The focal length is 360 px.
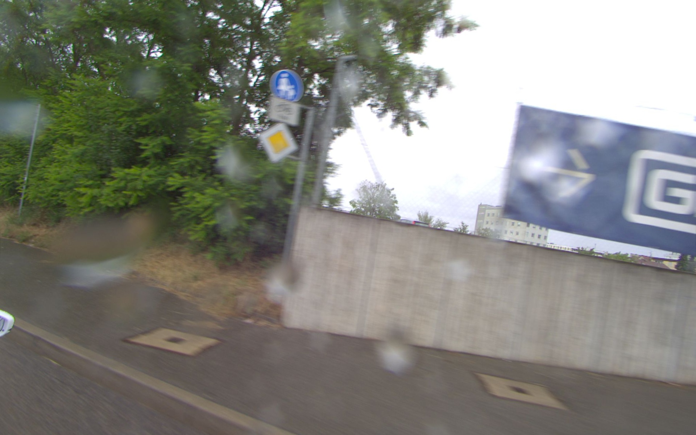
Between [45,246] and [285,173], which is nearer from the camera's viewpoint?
[285,173]

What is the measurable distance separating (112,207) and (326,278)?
5.44 meters

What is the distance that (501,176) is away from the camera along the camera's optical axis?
183 inches

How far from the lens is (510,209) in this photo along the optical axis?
4641 mm

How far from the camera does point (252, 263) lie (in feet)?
20.7

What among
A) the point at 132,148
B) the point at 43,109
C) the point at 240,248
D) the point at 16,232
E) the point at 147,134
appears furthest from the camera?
the point at 43,109

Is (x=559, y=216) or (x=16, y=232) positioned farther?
(x=16, y=232)

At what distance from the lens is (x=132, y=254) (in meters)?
7.43

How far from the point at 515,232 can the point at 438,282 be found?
4.02 ft

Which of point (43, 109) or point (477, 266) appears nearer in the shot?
point (477, 266)

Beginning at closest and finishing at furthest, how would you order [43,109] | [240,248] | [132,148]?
[240,248] → [132,148] → [43,109]

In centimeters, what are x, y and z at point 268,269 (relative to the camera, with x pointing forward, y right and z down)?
(531, -120, 61)

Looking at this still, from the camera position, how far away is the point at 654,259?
4648mm

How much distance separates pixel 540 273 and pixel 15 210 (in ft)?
48.5

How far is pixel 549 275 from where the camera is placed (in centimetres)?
454

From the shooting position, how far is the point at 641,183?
4662mm

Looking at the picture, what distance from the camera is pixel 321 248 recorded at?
14.9ft

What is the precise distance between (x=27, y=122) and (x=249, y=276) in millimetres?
10988

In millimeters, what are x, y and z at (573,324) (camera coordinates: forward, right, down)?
(4523, 2828, 1190)

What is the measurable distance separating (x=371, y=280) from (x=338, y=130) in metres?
1.93

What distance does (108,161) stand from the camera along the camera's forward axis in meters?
8.00

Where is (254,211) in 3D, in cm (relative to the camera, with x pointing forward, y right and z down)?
(639, -170, -27)

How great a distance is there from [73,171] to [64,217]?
142 centimetres
